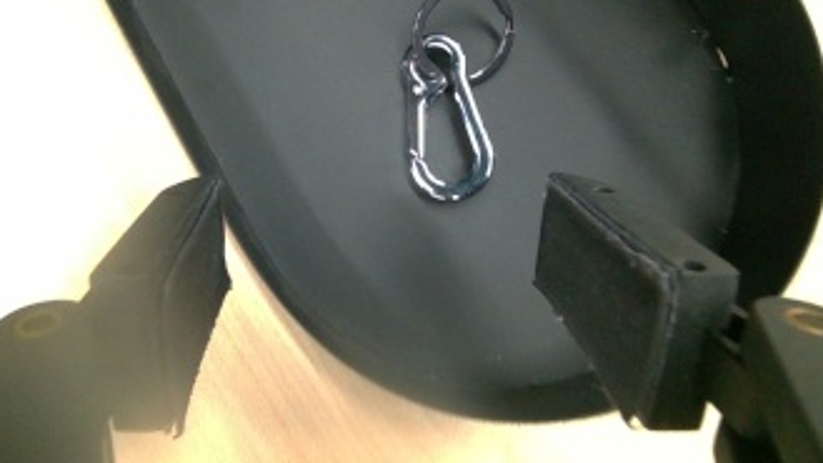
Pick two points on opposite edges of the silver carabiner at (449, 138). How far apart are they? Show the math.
Actual size: about 5.0 cm
Edge pixels: (438, 35), (456, 199)
Size in pixels = sqrt((456 - 438)^2 + (199 - 35)^2) = 165 px
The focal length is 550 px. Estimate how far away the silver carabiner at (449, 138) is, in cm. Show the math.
Distance = focal length * actual size / size in pixels = 550 * 5.0 / 165 = 16.7 cm
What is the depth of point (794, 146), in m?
0.14
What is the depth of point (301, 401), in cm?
15.3
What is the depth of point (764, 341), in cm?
6.0
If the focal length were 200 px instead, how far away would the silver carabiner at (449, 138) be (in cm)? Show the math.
Distance = focal length * actual size / size in pixels = 200 * 5.0 / 165 = 6.1 cm
